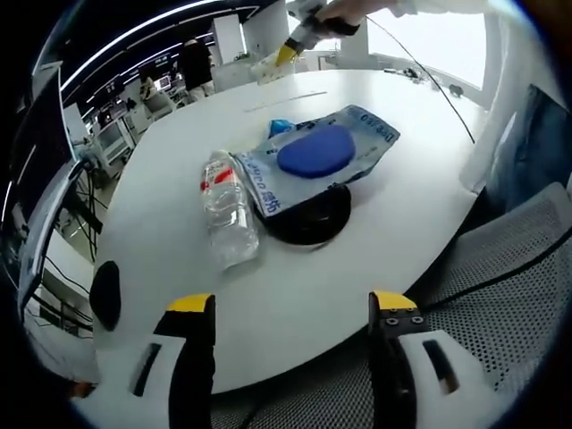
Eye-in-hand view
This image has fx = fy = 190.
Q: Camera-to-spot at pixel (389, 225) range?
A: about 193 mm
Q: Would the spot at pixel (394, 85) be farther from the viewpoint than the spot at pixel (239, 356)?
A: yes
Q: What is the distance between the camera and the spot at pixel (236, 281)?
A: about 171 mm
Q: I want to know how far the spot at pixel (167, 208) is from the camera.
A: about 255 mm
Q: For this photo, is the spot at pixel (139, 150) or the spot at pixel (295, 180) closer to the camera?
A: the spot at pixel (295, 180)
